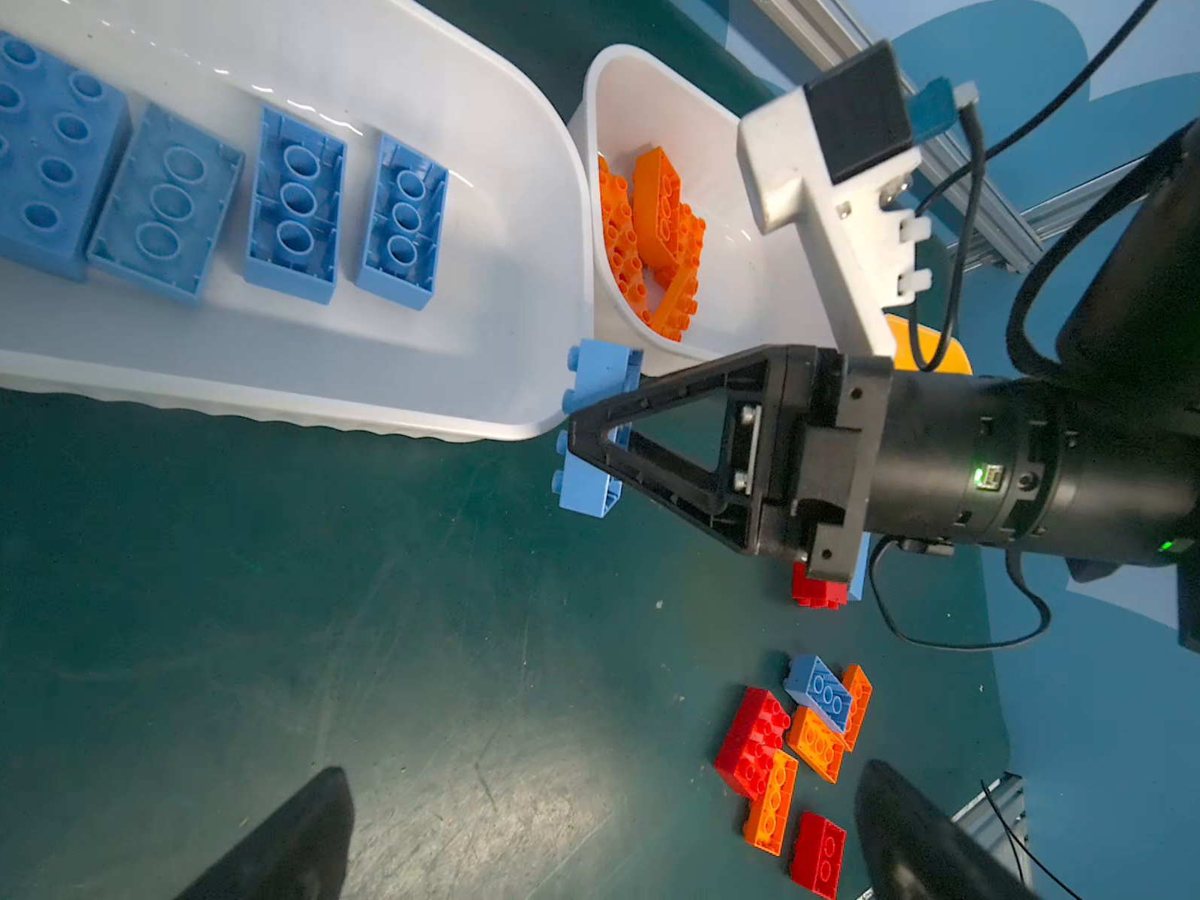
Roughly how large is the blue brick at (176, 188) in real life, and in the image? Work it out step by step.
Physical size ≈ 6.2 cm
Opposite edges: (139, 285), (200, 130)
Apparent size = √((200 - 139)² + (285 - 130)²) = 167 px
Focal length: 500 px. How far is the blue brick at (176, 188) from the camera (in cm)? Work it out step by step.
Distance from the camera = focal length · physical size / apparent size = 500 · 6.2 / 167 = 18.6 cm
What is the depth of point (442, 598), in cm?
24.9
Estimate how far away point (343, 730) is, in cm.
21.8
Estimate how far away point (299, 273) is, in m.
0.201
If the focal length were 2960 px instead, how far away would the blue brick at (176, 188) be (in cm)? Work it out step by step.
Distance from the camera = focal length · physical size / apparent size = 2960 · 6.2 / 167 = 109.9 cm
